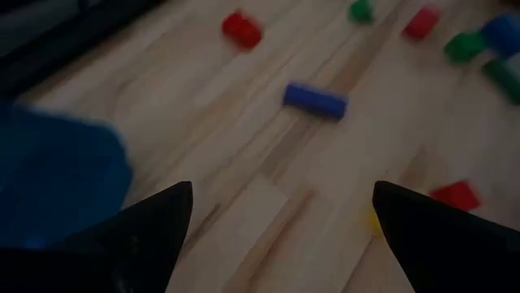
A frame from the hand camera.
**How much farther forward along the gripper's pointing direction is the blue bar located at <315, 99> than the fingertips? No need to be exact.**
Still 22 centimetres.

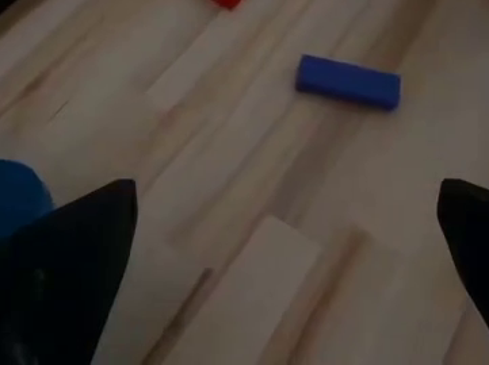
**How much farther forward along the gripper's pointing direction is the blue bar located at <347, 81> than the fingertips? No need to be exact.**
Still 21 centimetres.

